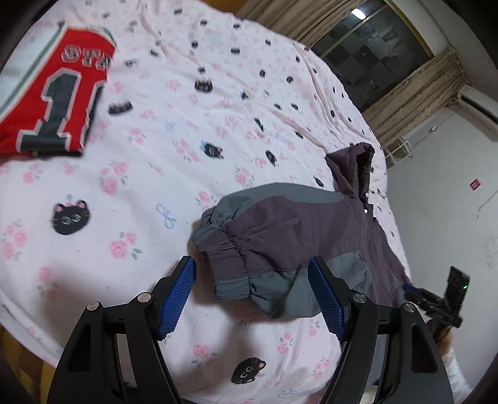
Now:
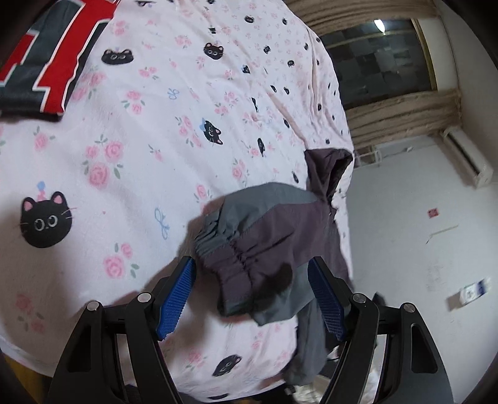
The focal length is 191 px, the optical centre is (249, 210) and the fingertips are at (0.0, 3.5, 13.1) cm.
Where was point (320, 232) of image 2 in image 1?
[352, 227]
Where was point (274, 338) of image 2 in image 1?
[309, 342]
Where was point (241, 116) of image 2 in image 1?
[243, 134]
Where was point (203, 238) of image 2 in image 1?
[200, 228]
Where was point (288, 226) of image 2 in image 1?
[290, 212]
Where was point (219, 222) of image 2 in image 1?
[212, 214]
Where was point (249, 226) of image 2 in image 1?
[241, 213]
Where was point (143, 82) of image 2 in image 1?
[143, 122]
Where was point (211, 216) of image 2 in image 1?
[207, 211]
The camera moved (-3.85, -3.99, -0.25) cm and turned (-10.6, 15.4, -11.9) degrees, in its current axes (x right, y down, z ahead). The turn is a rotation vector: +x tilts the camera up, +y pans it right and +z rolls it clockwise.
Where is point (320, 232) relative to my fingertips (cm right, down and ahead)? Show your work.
Match in image 1: (352, 227)
Lens distortion: too large to triangulate
Estimated depth ~ 31.9 cm
Right of the camera ~ 12.5 cm
Down from the camera ~ 4.0 cm
From the fingertips = (right, down, depth) - fingertips = (12.5, 4.0, 31.9) - (0.0, 3.5, 13.1) = (12.5, 0.5, 18.8) cm
Between the fingers? no
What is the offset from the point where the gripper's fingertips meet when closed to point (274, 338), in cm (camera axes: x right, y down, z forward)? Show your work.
Match in image 1: (309, 342)
Lens distortion: noticeable, but triangulation still works here
Without the rotation = (309, 342) rotated by (10.6, -15.4, 11.9) degrees = (232, 296)
Disparity in x = 232 - 274 = -42 px
Pixels from centre = 232 - 249 = -17 px
Depth = (focal length * move right - pixels from centre * move ahead) / disparity = (191 * (-3.85) - (-17) * (-0.25)) / (-42) = (-735.35 - 4.25) / (-42) = -739.6 / (-42) = 17.6 cm
Right of the camera ~ 2.8 cm
Down from the camera ~ 14.2 cm
From the fingertips = (right, down, depth) - fingertips = (2.8, 14.2, 17.6) - (0.0, 3.5, 13.1) = (2.8, 10.7, 4.5) cm
Between the fingers? no
